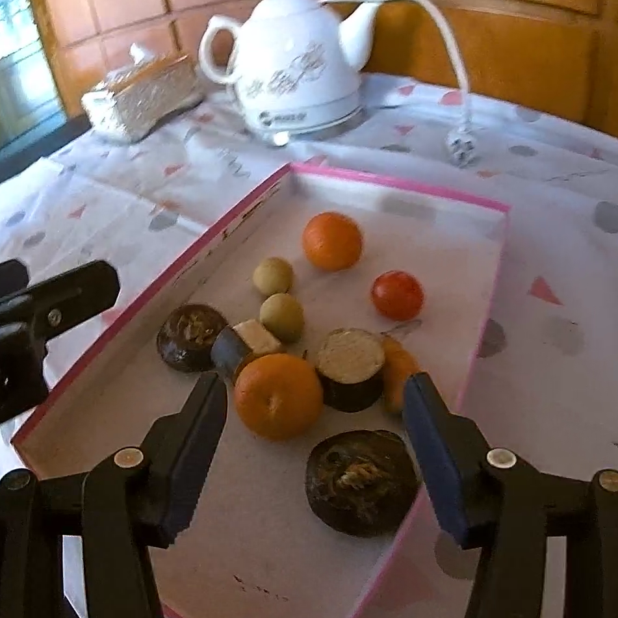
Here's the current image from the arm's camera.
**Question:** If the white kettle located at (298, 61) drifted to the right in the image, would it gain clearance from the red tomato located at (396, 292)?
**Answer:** No.

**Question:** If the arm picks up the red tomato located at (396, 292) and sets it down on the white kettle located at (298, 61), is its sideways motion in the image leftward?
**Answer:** Yes.

